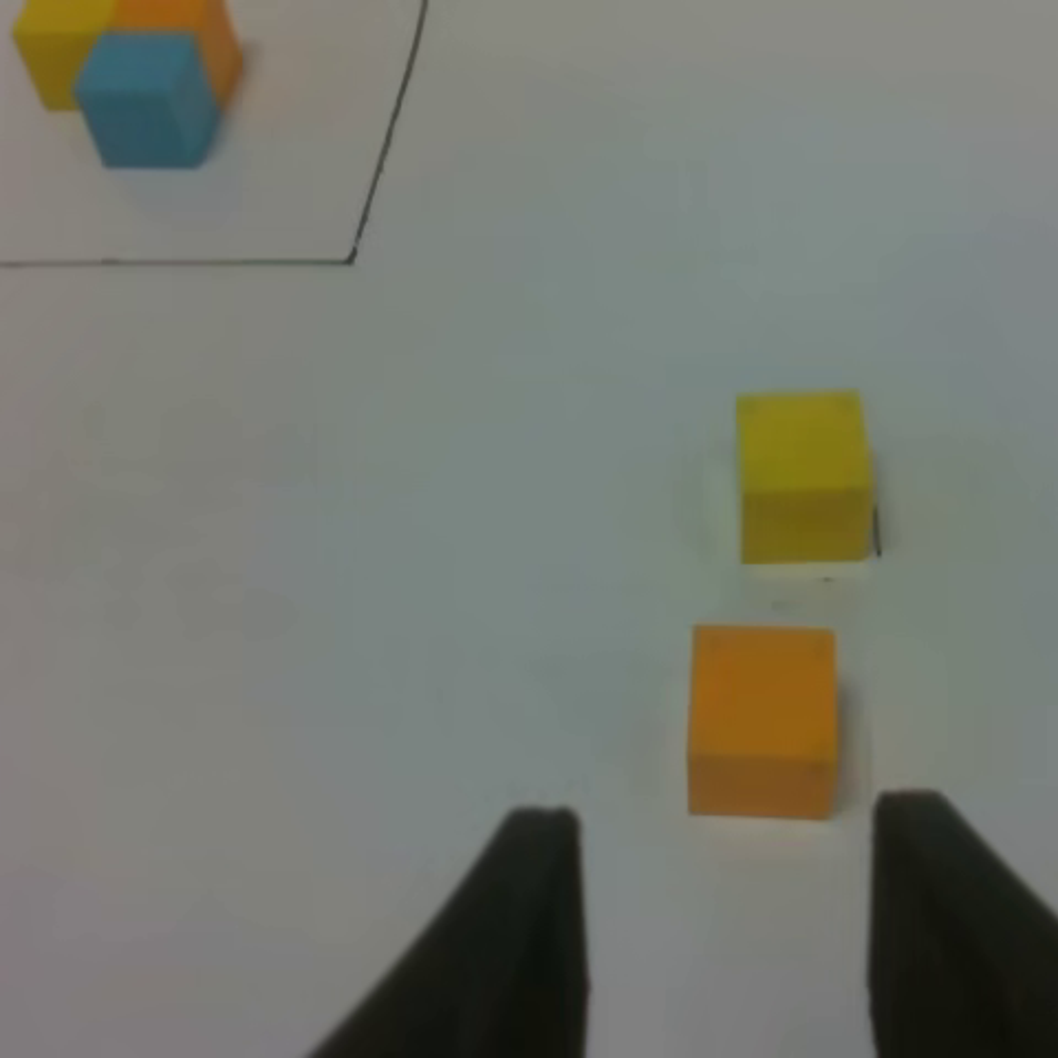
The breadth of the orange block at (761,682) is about 0.039 m.
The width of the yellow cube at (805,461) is 0.041 m.
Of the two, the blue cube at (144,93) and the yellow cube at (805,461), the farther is the blue cube.
